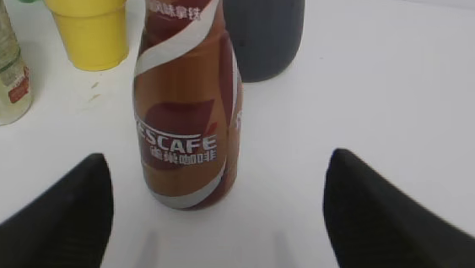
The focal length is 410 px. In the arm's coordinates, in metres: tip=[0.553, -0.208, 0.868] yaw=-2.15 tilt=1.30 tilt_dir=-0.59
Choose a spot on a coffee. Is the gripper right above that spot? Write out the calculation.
Coffee: at (186, 72)
Where the gripper would land: below the picture
Offset right in the picture ≈ -0.014 m
Offset up in the picture ≈ 0.063 m
Picture right, in the arm's axes = (cos(yaw), sin(yaw)) = (cos(-2.15), sin(-2.15)) = (-0.547, -0.837)
Picture up, in the arm's axes = (-sin(yaw), cos(yaw)) = (0.837, -0.547)
Move = offset right * picture right + offset up * picture up = -0.014 * (-0.547, -0.837) + 0.063 * (0.837, -0.547) = (0.060, -0.023) m
Target = tip + move = (0.553, -0.208) + (0.060, -0.023) = (0.613, -0.231) m
Length of the move = sqrt(0.060^2 + (-0.023)^2) = 0.064 m
Lined up (within 0.02 m)? 0.064 >= 0.02, so no
